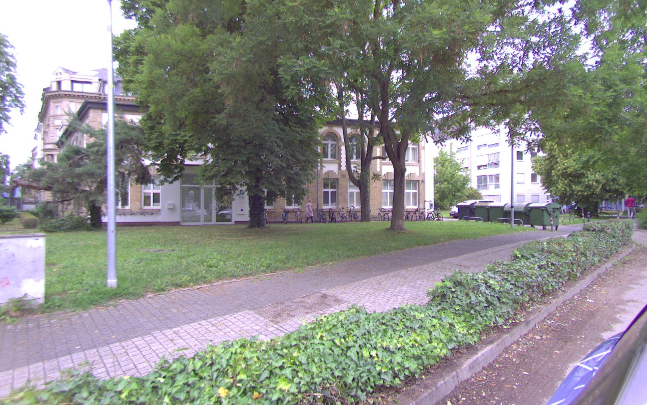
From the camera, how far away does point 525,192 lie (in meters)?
48.3

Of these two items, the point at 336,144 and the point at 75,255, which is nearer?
the point at 75,255

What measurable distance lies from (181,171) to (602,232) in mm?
20540

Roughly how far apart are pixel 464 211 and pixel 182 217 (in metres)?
19.9

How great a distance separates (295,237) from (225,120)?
460 centimetres

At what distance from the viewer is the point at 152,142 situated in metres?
15.7

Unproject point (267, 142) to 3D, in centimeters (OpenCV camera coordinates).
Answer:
(-169, -175, 1094)

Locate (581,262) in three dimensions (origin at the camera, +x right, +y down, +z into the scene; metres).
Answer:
(4.68, 1.09, 5.97)

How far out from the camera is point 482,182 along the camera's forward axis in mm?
52778

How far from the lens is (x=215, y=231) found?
1538 cm

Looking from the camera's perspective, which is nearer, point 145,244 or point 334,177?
point 145,244

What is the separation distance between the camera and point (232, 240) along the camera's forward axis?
11663mm

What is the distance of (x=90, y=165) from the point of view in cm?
1451

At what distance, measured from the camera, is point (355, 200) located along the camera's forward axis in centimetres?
2662

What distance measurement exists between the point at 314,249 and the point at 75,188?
14.1 meters

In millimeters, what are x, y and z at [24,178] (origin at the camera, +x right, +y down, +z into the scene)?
(-13114, -881, 14891)

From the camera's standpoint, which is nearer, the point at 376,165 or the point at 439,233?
the point at 439,233

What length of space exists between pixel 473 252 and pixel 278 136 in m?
7.74

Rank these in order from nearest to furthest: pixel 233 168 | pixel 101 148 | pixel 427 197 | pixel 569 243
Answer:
pixel 569 243
pixel 233 168
pixel 101 148
pixel 427 197

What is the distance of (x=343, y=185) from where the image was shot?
26.1 metres

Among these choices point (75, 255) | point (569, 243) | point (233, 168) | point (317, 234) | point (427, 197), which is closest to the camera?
point (569, 243)

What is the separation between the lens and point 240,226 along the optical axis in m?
18.4

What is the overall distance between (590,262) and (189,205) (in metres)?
22.0
